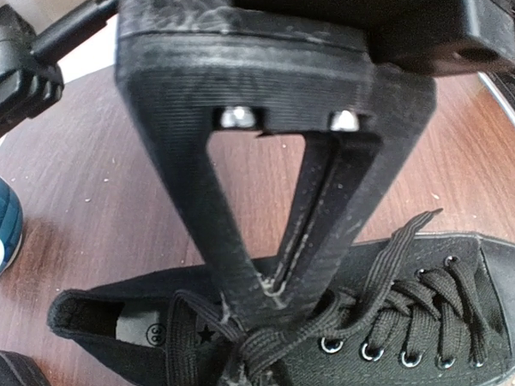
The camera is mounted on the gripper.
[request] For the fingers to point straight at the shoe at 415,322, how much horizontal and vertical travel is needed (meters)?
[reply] right 0.065, then up 0.003
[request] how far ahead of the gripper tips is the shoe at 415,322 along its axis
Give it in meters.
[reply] 0.007
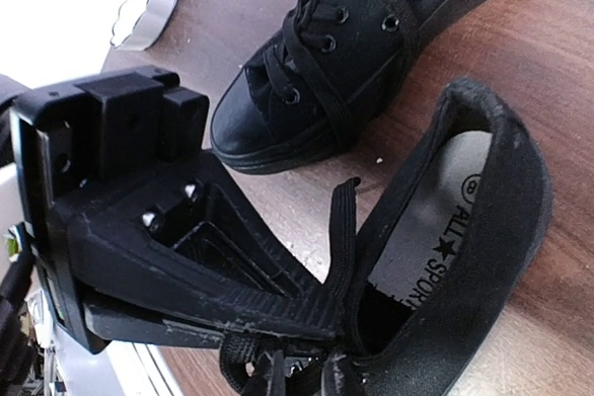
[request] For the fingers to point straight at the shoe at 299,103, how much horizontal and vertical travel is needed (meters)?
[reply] left 0.001, then up 0.053
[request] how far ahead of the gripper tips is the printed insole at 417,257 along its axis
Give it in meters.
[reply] 0.043
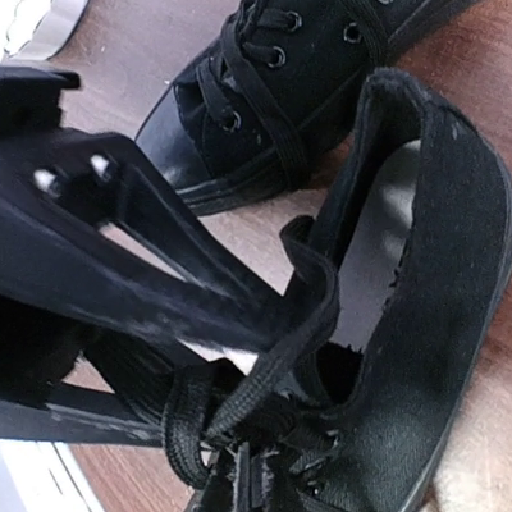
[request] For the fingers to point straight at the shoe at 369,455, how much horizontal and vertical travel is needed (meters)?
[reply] right 0.039, then down 0.031
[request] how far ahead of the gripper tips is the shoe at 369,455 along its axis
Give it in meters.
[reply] 0.022
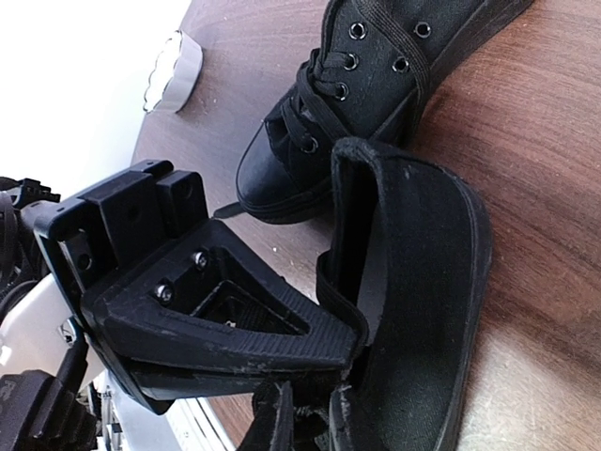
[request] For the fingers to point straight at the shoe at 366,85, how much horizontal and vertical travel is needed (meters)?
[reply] right 0.028, then up 0.091
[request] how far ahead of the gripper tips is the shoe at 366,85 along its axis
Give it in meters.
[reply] 0.093
